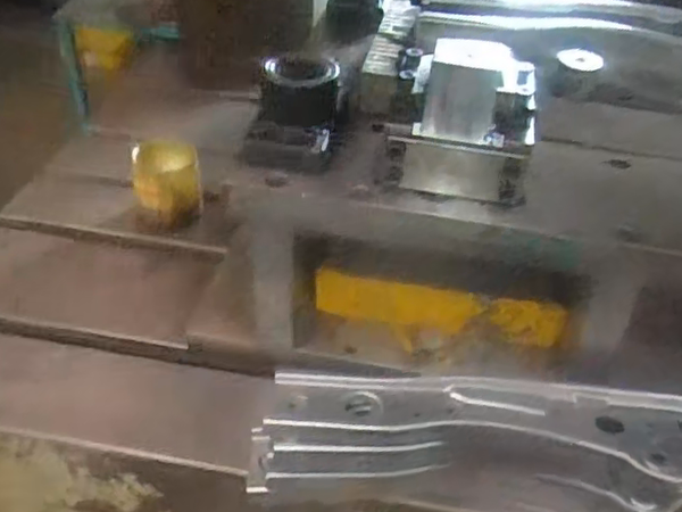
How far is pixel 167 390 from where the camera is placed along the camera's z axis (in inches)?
30.69

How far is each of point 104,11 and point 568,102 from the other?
2.024 metres

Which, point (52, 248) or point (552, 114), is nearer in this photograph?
point (552, 114)

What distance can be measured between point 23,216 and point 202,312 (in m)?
0.292

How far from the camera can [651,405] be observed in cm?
66.8

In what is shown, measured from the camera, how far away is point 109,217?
97.7 cm

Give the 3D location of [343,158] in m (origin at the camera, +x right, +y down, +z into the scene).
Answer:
(0.003, -0.091, 0.685)

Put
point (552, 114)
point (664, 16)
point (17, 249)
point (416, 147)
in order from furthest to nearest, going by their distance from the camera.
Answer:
point (17, 249) → point (664, 16) → point (552, 114) → point (416, 147)

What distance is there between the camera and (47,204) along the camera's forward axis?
0.975 m

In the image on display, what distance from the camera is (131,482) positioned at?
733mm

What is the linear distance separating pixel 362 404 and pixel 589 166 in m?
0.339

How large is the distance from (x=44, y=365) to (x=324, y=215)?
1.159 feet

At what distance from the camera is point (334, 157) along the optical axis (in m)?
0.690

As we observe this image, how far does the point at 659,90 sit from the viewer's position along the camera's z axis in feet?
2.366

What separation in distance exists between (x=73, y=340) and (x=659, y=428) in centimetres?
60.3

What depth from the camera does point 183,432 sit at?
0.754 m

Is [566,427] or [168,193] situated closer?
[566,427]

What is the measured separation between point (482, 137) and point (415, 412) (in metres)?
0.252

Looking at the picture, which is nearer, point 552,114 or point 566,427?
point 566,427

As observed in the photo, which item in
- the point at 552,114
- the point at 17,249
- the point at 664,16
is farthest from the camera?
the point at 17,249

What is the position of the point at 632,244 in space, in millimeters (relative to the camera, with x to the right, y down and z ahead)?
(266, -11, 652)

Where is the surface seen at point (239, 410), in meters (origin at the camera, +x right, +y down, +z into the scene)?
(-0.106, 0.161, 0.767)

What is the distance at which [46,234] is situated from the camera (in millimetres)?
936
